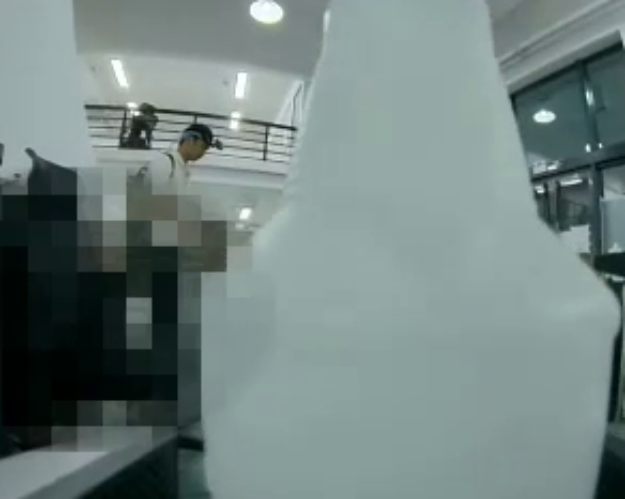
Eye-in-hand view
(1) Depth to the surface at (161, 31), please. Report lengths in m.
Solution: 5.27 metres.
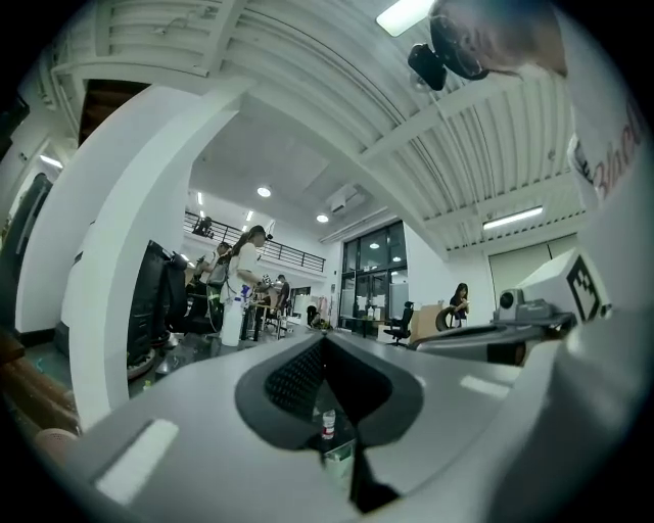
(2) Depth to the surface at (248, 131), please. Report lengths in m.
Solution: 3.69 metres.
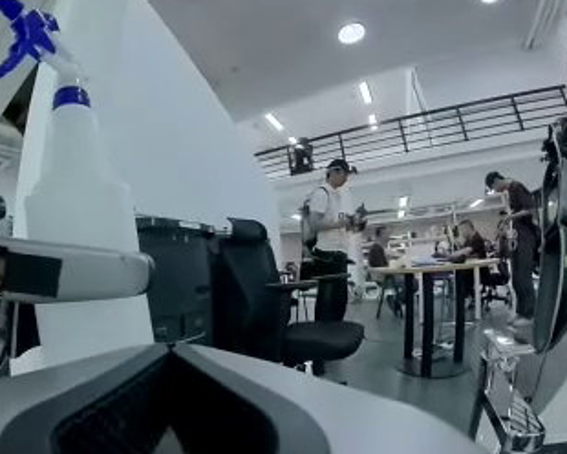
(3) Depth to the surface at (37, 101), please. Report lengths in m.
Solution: 0.54 metres.
